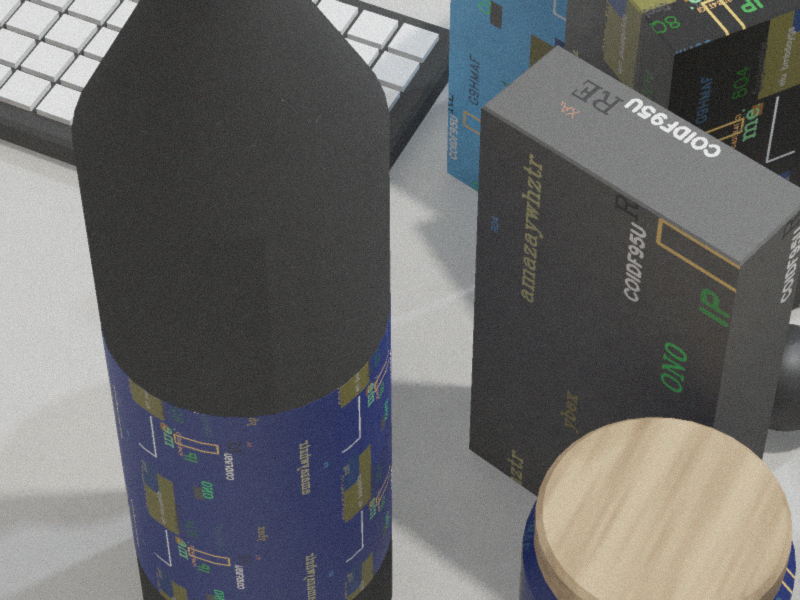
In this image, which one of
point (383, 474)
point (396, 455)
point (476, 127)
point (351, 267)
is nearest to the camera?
point (351, 267)

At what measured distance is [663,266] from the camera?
70.7cm

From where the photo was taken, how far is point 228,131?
0.604 m

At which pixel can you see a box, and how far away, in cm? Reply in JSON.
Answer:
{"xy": [620, 271], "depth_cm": 72.4}

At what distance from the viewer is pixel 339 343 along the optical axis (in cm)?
66.7

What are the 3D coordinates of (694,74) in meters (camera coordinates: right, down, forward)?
(0.097, -0.074, 0.767)

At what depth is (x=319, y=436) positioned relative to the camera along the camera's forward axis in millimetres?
692

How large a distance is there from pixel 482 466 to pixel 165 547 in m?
0.154

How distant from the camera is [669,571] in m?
0.674

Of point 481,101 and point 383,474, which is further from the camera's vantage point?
point 481,101

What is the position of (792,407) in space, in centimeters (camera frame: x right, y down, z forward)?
(14.2, 3.9, 83.9)

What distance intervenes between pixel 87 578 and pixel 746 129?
280 millimetres

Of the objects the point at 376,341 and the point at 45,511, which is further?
the point at 45,511

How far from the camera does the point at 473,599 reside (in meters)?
0.817

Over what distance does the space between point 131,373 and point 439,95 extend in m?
0.330

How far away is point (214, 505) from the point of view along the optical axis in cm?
71.0

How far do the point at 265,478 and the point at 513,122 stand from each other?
0.439ft

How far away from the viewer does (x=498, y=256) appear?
0.767m
